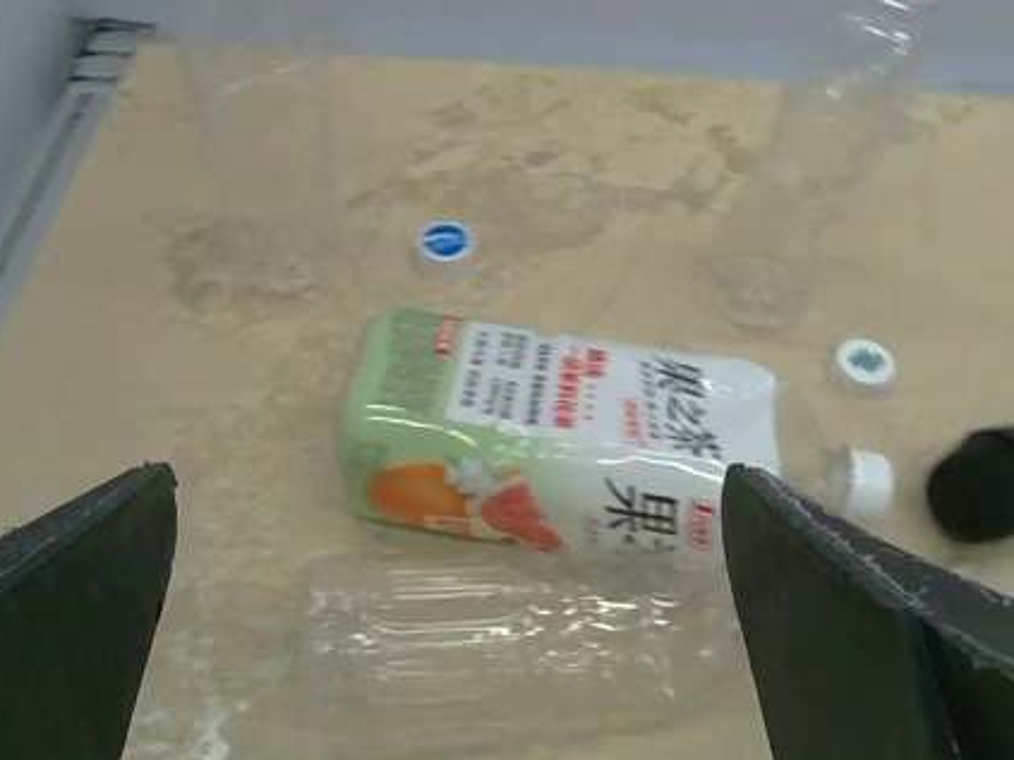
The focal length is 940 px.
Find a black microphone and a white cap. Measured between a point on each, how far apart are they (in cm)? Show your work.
Black microphone: pixel (1005, 480), depth ≈ 39.2 cm
White cap: pixel (861, 365), depth ≈ 46.7 cm
Gap in the image plane ≈ 5.6 cm
Depth gap = 46.7 − 39.2 = 7.5 cm
Total distance = √(gap in the image plane² + depth gap²) = √(5.6² + 7.5²) = 9.4 cm
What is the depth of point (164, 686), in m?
0.364
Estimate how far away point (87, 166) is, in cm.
55.3
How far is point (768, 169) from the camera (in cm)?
43.1
